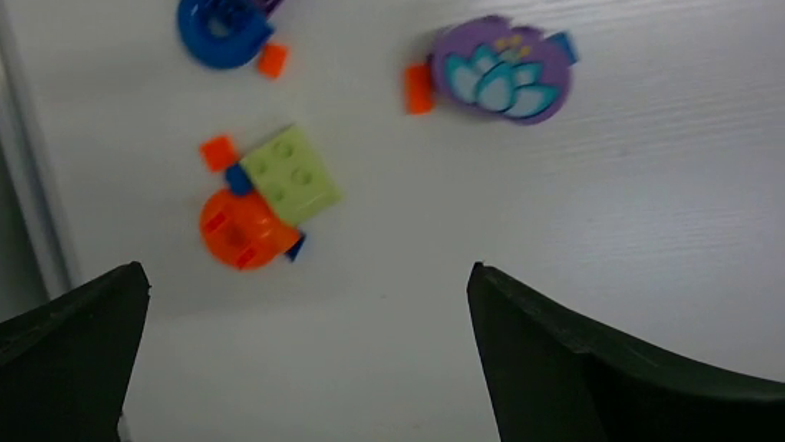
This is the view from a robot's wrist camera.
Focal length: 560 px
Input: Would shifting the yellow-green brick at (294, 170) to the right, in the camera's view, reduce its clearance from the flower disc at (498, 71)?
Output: yes
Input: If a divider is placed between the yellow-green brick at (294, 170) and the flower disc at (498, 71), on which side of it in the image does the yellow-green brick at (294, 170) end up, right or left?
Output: left
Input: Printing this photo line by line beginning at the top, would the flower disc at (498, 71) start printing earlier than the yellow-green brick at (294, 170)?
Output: yes
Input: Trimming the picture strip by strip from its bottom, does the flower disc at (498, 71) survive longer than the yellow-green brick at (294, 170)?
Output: yes
